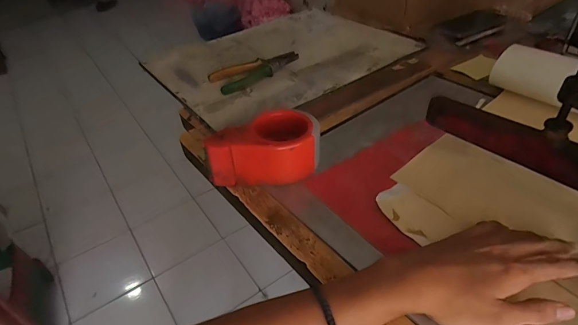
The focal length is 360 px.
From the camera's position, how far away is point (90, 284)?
1.386 meters

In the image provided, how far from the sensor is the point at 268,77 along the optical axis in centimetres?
66.8

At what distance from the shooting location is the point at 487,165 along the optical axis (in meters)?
0.458

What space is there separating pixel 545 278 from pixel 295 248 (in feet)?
0.734

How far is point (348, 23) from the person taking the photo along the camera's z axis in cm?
85.1

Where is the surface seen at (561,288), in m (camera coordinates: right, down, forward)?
(0.241, 0.111, 0.323)

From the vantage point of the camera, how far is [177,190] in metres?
1.717

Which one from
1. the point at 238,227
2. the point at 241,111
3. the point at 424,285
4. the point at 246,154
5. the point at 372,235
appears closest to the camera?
the point at 424,285

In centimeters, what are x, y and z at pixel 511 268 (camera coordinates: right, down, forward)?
(18.6, 8.9, 30.4)

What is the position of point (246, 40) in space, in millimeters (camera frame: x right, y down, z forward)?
(-100, -287, 855)

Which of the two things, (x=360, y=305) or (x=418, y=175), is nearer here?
(x=360, y=305)

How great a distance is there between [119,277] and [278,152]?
124.8 cm

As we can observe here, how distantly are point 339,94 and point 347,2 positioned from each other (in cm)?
46.6

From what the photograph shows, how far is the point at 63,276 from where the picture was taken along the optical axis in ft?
4.589

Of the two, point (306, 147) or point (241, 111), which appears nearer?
point (306, 147)

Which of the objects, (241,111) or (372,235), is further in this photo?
(241,111)

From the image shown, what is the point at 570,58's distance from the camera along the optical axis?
52.4 centimetres

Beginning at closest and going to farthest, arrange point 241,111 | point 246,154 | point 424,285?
point 424,285, point 246,154, point 241,111

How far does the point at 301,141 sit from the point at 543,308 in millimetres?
273

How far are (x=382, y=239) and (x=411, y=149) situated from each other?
159 millimetres

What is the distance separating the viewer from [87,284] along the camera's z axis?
4.543 ft

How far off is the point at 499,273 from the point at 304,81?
45.7 cm

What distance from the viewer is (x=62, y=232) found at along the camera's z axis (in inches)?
70.55
